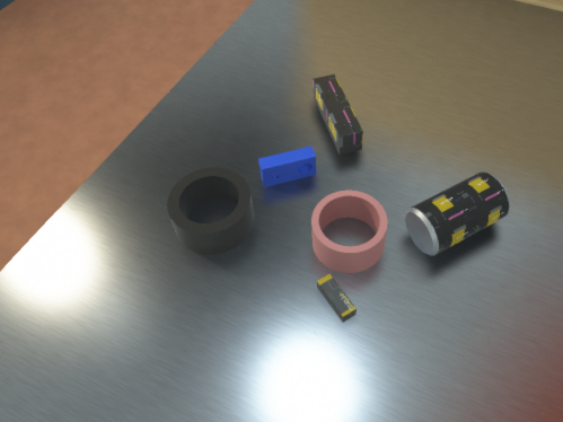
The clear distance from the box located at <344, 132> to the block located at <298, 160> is 4.3 centimetres.
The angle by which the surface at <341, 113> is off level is 0 degrees.
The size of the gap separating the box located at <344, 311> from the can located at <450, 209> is 11.8 centimetres.
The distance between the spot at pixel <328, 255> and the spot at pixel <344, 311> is 7.2 centimetres.
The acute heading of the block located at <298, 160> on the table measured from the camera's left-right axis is 15 degrees.
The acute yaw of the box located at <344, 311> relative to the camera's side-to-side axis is 59 degrees.
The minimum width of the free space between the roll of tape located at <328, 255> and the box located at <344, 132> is 10.2 centimetres.
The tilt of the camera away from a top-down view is 36 degrees.
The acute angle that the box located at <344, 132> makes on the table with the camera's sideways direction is 75 degrees.
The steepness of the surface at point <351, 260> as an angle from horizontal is 90 degrees.
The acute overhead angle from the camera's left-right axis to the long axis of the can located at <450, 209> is 28 degrees.
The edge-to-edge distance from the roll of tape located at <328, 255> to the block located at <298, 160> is 7.4 centimetres.
